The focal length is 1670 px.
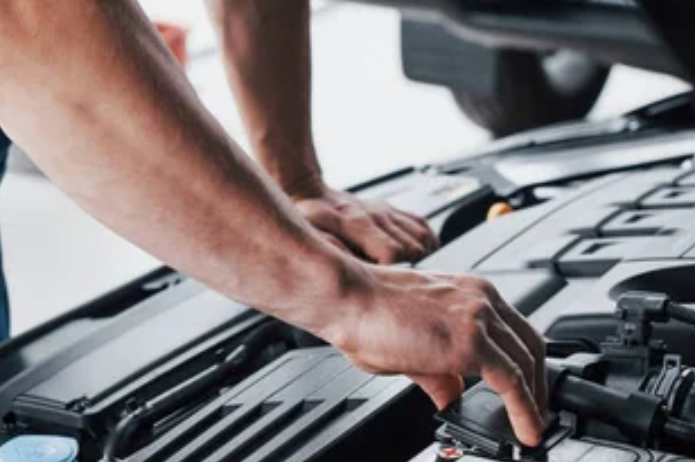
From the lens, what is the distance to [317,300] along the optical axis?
1.20 m

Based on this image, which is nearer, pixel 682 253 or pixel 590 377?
pixel 590 377

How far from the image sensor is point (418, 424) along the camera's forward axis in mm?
1370

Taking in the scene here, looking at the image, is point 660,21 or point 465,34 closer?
point 660,21

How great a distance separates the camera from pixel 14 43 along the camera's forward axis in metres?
1.15

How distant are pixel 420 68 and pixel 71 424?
215 cm

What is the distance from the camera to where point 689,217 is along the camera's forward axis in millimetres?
1740

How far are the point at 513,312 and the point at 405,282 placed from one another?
9cm

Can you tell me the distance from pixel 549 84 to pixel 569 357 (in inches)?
97.6

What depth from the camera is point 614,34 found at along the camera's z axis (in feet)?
9.21

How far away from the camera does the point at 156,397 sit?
4.81ft

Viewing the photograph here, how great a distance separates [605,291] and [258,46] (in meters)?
0.54

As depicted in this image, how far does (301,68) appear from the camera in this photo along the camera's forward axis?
187cm

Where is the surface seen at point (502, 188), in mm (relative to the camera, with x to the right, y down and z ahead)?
(190, -52, 2077)

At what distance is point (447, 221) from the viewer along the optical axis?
1917mm

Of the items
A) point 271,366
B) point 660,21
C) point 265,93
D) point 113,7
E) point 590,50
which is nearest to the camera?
point 660,21

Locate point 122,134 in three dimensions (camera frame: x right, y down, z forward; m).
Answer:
(-0.16, -0.07, 1.16)

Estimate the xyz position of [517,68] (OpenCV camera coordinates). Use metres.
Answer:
(0.37, -0.35, 3.66)

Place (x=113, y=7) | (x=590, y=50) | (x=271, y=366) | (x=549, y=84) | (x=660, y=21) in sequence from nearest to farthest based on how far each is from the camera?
1. (x=660, y=21)
2. (x=113, y=7)
3. (x=271, y=366)
4. (x=590, y=50)
5. (x=549, y=84)

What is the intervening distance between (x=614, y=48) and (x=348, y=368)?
5.05 feet

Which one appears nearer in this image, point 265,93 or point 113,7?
point 113,7

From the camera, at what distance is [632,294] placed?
139 cm

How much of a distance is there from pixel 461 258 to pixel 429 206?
251 millimetres
